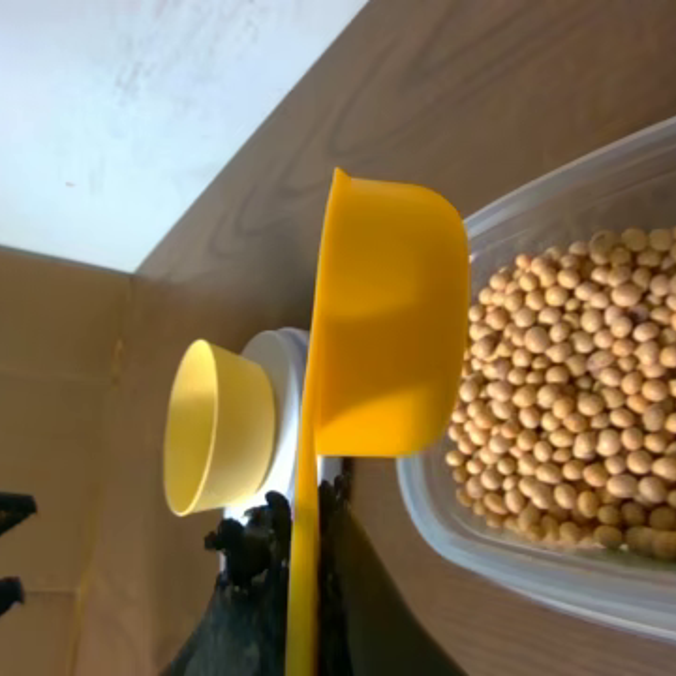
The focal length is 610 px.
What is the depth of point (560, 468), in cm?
18.3
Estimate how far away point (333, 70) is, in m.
0.51
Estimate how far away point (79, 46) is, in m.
0.57
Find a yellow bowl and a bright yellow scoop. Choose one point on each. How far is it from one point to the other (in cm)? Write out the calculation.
Yellow bowl: at (218, 451), depth ~ 36.6 cm
Bright yellow scoop: at (393, 273), depth ~ 11.2 cm
Gap in the image plane ~ 10.1 cm
Depth gap = 36.6 - 11.2 = 25.4 cm
Distance = sqrt(gap in the image plane**2 + depth gap**2) = sqrt(10.1**2 + 25.4**2) = 27.3 cm
